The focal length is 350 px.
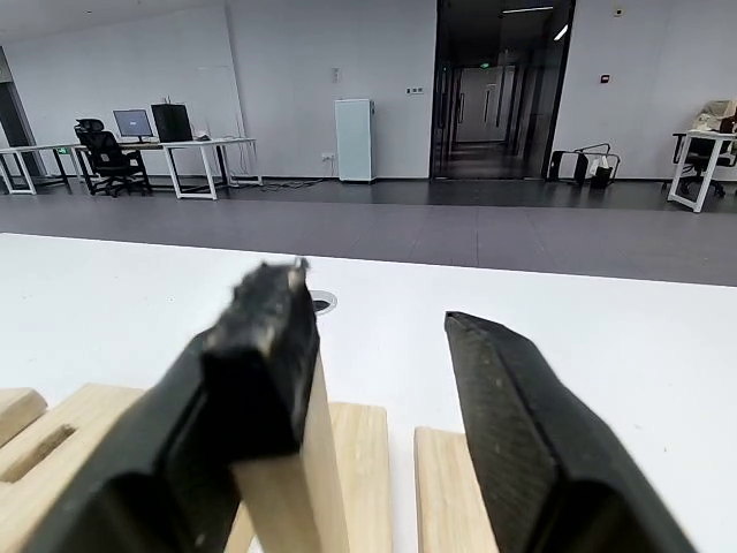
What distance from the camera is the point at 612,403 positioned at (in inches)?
8.70

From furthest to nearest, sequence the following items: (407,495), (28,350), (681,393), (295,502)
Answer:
1. (28,350)
2. (681,393)
3. (407,495)
4. (295,502)

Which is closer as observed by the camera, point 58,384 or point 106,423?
point 106,423

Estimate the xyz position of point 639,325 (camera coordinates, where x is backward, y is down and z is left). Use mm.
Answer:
(-304, 25, -237)

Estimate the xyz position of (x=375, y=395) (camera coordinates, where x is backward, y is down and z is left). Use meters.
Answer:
(-0.228, 0.065, -0.006)

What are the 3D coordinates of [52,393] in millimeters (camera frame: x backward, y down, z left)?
(-240, 67, 217)

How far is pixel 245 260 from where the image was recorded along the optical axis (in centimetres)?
47.8

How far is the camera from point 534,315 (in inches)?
12.64

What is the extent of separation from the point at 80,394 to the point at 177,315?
141 mm

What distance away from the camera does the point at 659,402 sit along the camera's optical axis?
8.72 inches

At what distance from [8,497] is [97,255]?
1.537 feet

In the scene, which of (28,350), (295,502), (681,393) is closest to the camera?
(295,502)

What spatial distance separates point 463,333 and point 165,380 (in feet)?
0.214

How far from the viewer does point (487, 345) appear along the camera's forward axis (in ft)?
0.239

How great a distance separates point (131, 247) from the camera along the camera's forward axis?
0.549m

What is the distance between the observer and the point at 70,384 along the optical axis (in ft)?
0.824

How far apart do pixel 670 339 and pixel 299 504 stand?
1.102 ft

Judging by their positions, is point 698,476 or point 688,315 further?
point 688,315

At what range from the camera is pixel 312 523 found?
72 mm

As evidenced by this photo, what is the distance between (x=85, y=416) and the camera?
7.46 inches

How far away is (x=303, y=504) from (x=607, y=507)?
52 mm

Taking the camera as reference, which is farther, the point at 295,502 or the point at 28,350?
the point at 28,350

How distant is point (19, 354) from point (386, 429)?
317 mm
